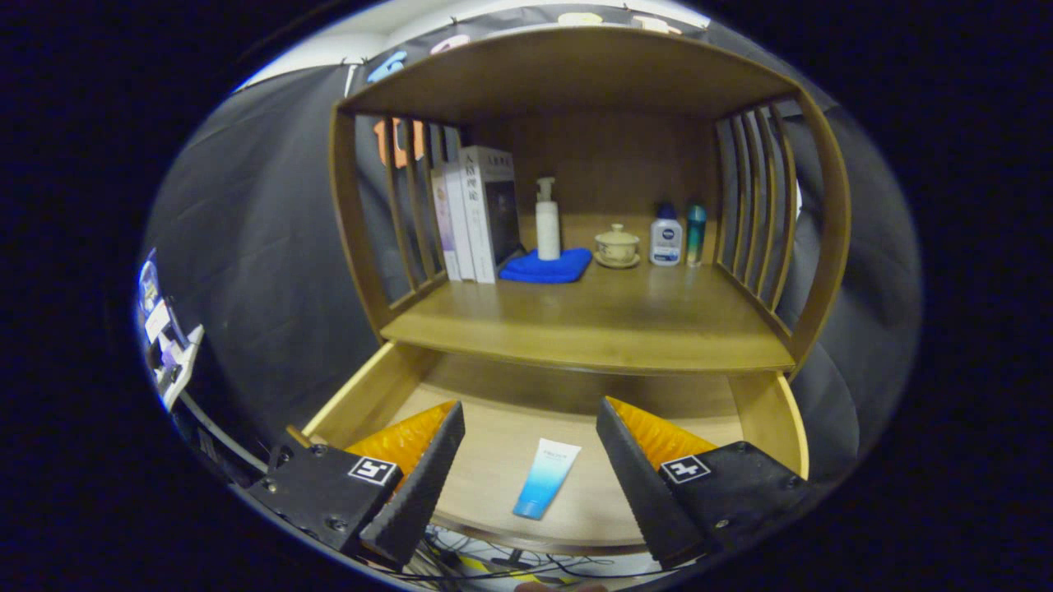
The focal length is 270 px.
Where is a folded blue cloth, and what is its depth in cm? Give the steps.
Pixel: (546, 265)
Opposite edges: (503, 268), (587, 265)
Apparent size = √((587 - 503)² + (268 - 265)²) = 84 px
Physical size ≈ 15.0 cm
Depth = focal length × physical size / apparent size = 270 × 15.0 / 84 = 48.2 cm
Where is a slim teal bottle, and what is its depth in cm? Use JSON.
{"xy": [696, 235], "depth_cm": 42.9}
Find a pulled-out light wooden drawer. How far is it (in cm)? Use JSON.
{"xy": [374, 386], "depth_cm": 28.9}
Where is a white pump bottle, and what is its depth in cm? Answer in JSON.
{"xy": [547, 219], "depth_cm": 48.0}
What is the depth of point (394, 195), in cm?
34.5
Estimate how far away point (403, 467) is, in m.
0.070
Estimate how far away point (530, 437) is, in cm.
28.9
